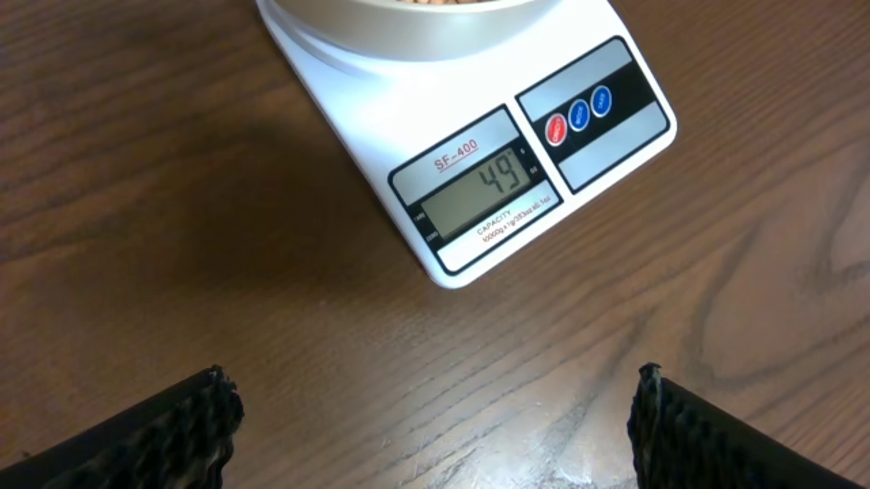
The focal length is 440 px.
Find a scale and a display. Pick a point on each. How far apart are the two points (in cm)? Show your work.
Scale: pixel (494, 135), depth ≈ 20.8 cm
Display: pixel (496, 178), depth ≈ 20.7 cm
Offset across the image ≈ 2.1 cm
Depth offset = 20.8 - 20.7 = 0.1 cm
Distance = √(offset across the image² + depth offset²) = √(2.1² + 0.1²) = 2.1 cm
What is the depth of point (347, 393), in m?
0.202
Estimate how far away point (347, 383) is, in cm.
20.2
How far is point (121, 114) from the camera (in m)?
0.203
